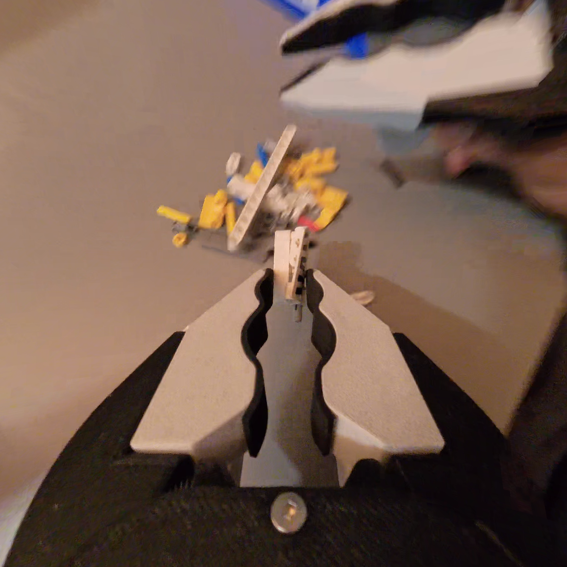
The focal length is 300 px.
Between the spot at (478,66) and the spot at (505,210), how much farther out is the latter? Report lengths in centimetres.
9.3
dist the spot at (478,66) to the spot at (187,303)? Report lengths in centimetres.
17.3
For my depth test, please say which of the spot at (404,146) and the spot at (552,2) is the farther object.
spot at (404,146)
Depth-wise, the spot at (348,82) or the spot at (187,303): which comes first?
spot at (348,82)
